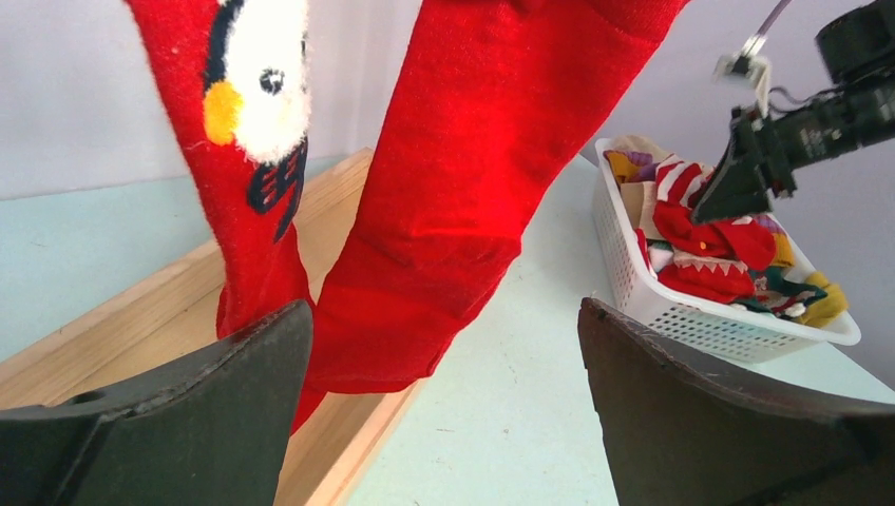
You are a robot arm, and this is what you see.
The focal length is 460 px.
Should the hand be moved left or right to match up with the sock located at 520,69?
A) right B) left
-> A
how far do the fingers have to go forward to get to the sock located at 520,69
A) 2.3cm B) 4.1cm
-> B
